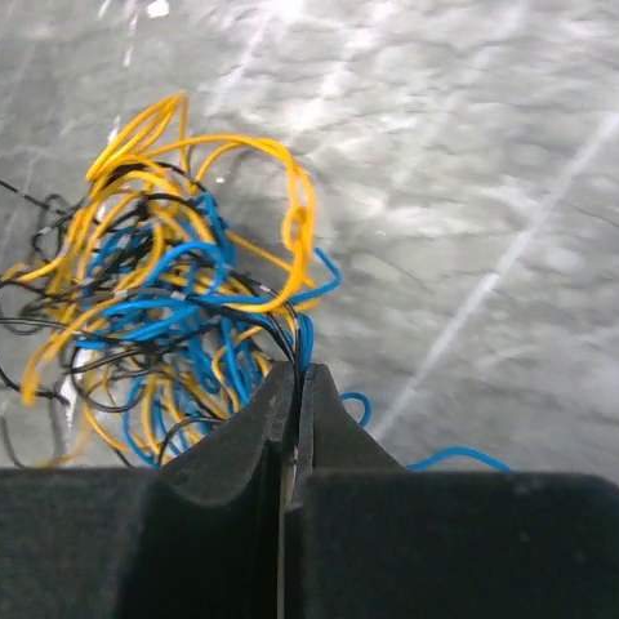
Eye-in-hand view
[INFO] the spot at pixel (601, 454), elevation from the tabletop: 0.0 centimetres
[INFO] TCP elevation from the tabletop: 3.4 centimetres
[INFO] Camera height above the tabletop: 17.3 centimetres
